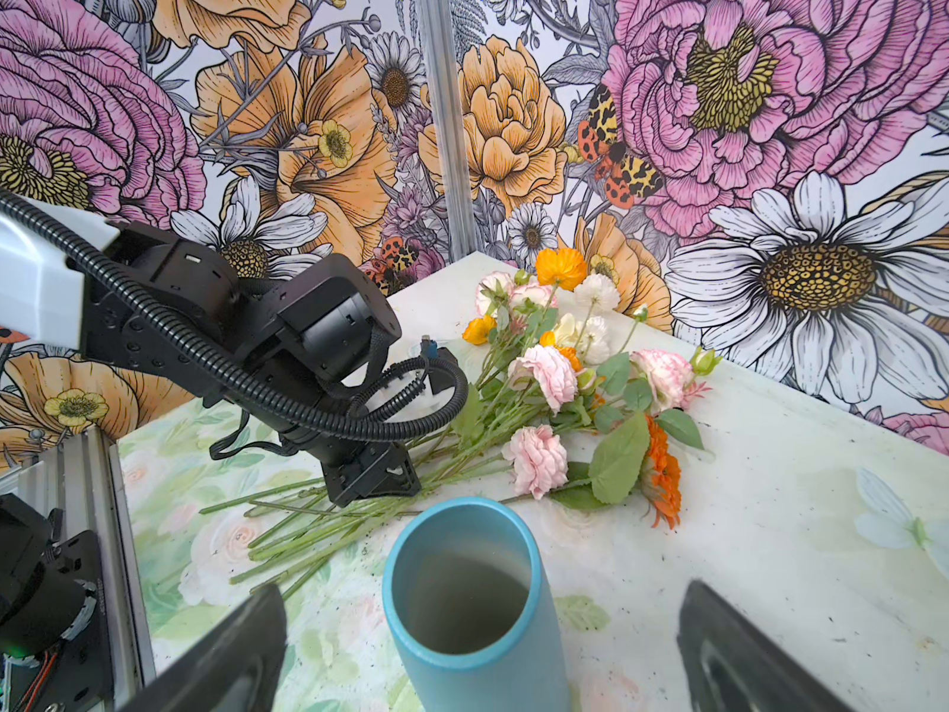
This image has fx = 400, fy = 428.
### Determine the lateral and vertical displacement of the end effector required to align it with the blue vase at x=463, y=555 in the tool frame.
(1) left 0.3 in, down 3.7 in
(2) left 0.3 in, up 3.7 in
1

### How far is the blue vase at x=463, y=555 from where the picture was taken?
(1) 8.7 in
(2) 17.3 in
1

